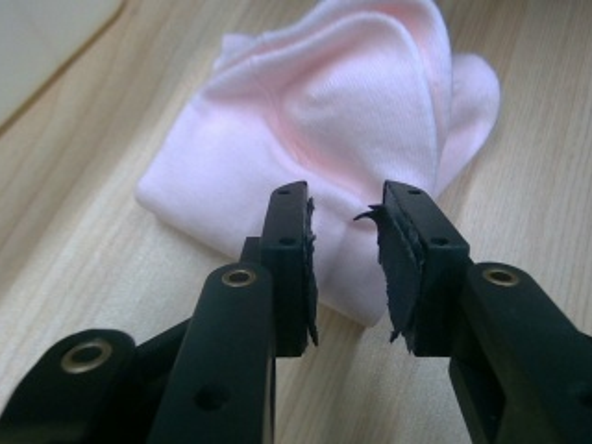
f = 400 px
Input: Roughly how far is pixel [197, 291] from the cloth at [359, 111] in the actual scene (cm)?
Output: 7.2 centimetres
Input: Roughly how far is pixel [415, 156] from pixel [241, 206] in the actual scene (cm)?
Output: 4.9 centimetres
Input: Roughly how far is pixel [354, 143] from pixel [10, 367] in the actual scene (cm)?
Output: 11.7 centimetres
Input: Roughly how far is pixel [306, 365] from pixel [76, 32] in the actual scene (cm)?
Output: 14.8 centimetres
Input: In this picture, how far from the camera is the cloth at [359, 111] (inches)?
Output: 4.1 inches
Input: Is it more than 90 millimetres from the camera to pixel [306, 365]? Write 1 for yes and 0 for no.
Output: 1
